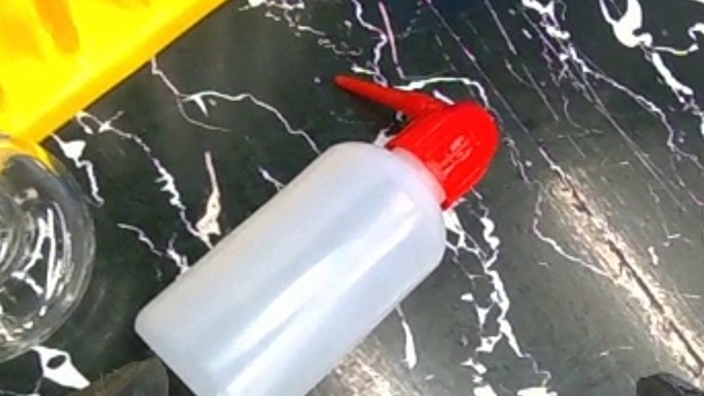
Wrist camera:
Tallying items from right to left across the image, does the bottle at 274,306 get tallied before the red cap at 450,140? no
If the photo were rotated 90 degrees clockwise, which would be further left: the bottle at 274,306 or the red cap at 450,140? the bottle
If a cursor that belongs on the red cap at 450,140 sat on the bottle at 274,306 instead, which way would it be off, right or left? left
